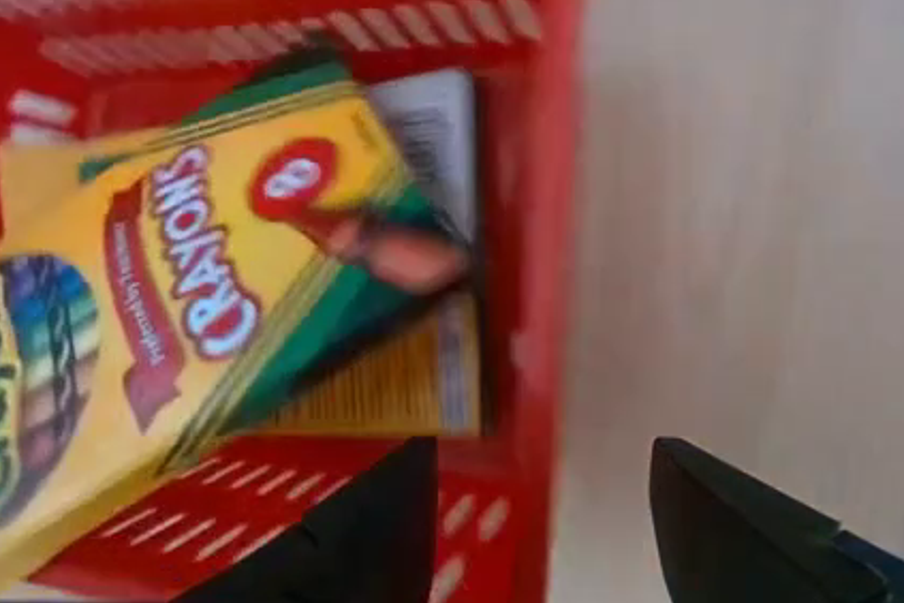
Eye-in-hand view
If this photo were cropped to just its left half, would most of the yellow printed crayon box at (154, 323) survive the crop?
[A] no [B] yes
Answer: [B] yes
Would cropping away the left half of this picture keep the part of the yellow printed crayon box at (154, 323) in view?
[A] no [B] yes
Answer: [A] no
